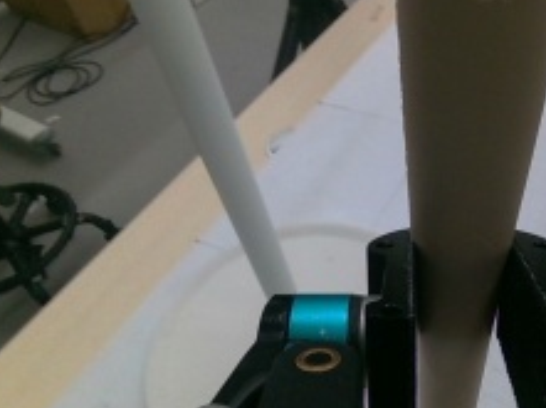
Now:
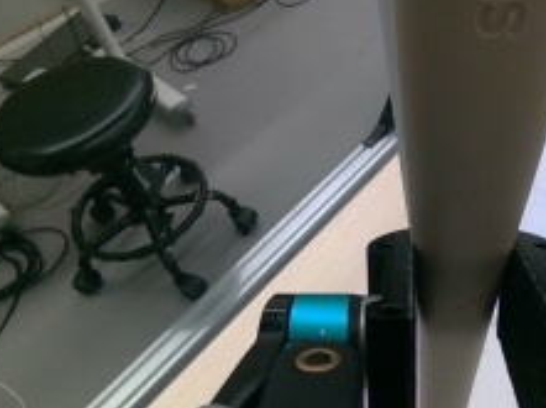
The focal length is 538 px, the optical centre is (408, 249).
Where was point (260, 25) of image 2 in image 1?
[127, 52]
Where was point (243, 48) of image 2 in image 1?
[110, 75]
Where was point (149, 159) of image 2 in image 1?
[8, 189]
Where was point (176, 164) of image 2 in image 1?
[40, 193]
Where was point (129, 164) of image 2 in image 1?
out of view
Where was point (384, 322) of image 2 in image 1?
on the gripper
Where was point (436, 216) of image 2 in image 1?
on the gripper
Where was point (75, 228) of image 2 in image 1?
out of view
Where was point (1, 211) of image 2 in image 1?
out of view
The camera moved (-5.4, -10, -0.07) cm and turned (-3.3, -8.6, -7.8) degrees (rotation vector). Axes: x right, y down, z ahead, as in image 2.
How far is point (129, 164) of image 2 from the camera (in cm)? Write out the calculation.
Same point in image 1: out of view, so can't triangulate
Depth ≈ 111.8 cm
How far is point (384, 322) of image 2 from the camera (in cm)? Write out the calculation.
Same point in image 1: it moves with the camera, so can't triangulate
Depth ≈ 7.7 cm
